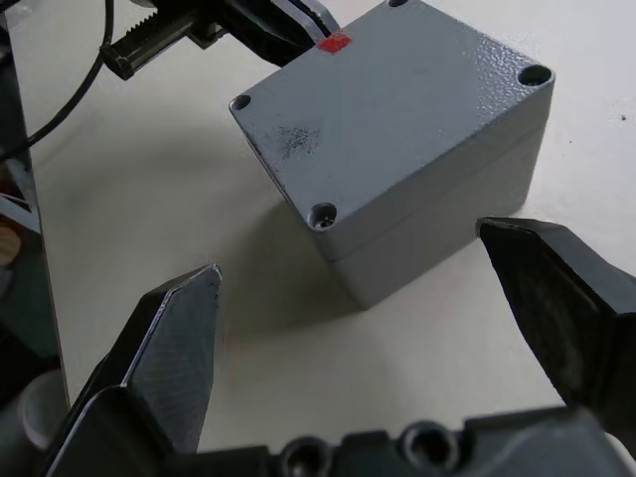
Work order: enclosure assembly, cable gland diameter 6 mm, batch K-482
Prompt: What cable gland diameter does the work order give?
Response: 6 mm

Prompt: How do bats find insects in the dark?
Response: Many bats make high-pitched calls and listen for the echoes.

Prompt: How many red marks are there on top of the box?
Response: One

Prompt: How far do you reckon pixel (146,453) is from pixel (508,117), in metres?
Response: I get 0.117 m.

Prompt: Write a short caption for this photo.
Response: Grey enclosure on a pale tabletop

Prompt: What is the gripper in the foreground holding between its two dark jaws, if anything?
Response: Nothing, its jaws are open

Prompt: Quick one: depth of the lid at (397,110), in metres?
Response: Approximately 0.121 m.

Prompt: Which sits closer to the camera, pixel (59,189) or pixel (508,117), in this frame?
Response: Closer: pixel (508,117)

